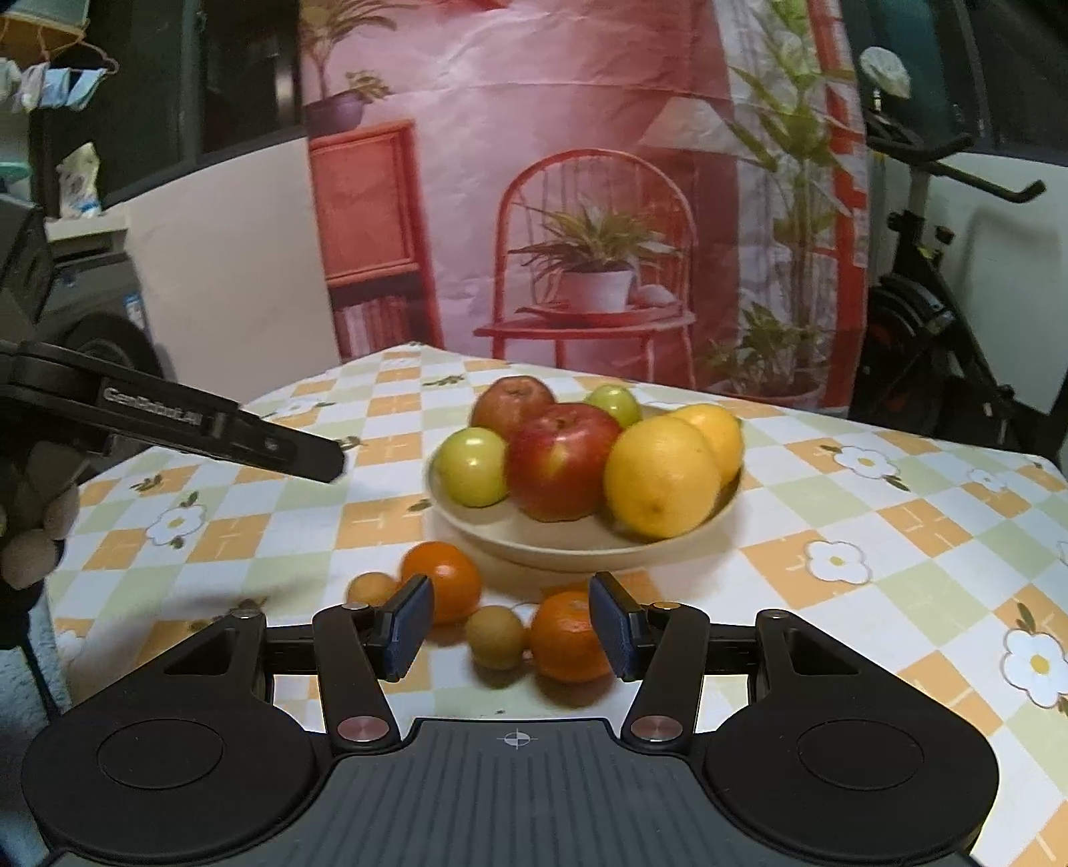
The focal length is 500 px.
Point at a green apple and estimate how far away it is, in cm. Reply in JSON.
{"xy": [468, 461], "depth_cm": 28.2}
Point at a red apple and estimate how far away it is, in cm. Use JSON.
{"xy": [554, 459], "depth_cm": 24.7}
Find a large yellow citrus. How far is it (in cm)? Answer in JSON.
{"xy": [661, 473], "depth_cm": 20.8}
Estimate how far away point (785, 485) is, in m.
0.30
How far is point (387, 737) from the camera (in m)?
0.06
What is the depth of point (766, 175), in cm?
83.4
